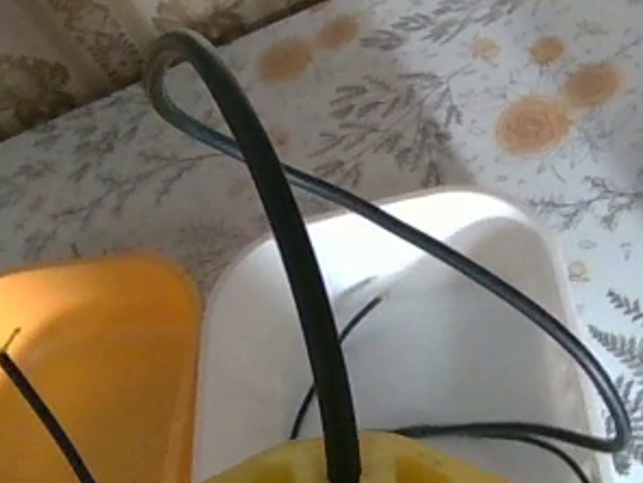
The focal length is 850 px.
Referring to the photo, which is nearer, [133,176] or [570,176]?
[570,176]

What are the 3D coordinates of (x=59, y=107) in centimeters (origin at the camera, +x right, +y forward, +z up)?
(-19.7, 63.0, 10.1)

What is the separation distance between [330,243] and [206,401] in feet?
0.310

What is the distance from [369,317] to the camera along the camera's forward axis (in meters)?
0.435

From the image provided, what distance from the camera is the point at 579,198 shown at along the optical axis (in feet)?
1.413

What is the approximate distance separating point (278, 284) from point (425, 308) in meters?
0.074

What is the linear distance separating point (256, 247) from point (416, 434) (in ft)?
0.370

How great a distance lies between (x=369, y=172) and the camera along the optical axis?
19.17 inches

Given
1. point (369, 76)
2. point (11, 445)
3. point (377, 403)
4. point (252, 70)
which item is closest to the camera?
point (377, 403)

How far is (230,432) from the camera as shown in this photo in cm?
37.7

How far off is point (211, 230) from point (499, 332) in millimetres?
187

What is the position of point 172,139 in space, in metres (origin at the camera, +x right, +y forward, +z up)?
(-0.099, 0.559, 0.068)

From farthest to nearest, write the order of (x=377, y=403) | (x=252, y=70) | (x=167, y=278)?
(x=252, y=70)
(x=167, y=278)
(x=377, y=403)

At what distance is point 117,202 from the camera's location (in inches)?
21.53

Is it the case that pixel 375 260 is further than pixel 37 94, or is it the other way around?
pixel 37 94

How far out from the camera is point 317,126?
519 mm

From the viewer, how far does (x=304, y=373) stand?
43.4 centimetres

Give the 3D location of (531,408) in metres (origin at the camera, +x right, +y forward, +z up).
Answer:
(0.093, 0.383, -0.074)

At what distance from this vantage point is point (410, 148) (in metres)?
0.486

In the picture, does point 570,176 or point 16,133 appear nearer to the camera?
point 570,176

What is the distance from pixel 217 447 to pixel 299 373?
0.078 meters

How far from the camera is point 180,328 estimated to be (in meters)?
0.467

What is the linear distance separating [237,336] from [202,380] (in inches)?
1.22
